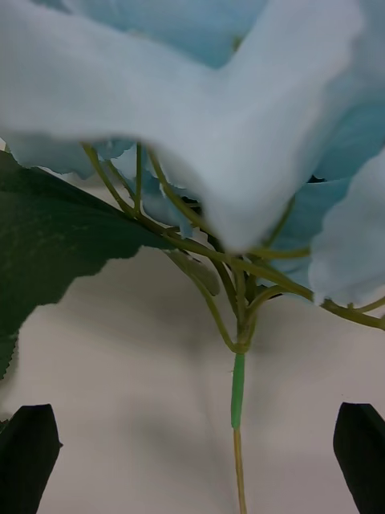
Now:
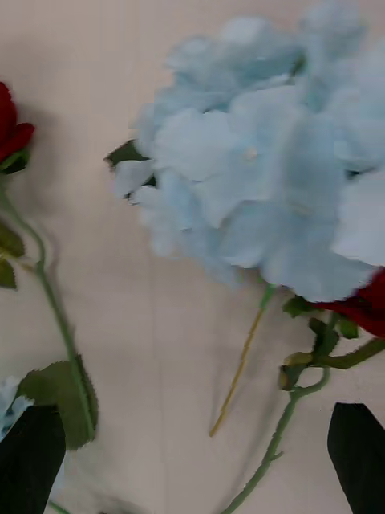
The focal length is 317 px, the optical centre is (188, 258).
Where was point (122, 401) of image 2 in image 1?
out of view
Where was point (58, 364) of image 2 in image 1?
out of view
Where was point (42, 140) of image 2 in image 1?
out of view
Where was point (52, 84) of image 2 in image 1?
out of view
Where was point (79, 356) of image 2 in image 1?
out of view
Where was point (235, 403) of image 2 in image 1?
out of view
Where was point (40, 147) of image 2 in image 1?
out of view
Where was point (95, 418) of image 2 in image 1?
out of view
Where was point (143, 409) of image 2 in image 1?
out of view
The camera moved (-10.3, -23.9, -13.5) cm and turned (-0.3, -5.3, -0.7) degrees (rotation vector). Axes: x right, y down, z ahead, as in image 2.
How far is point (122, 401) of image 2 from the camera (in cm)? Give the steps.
Same point in image 1: out of view, so can't triangulate
Depth ≈ 27.9 cm
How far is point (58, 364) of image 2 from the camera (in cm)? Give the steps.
Same point in image 1: out of view, so can't triangulate
Depth ≈ 28.0 cm
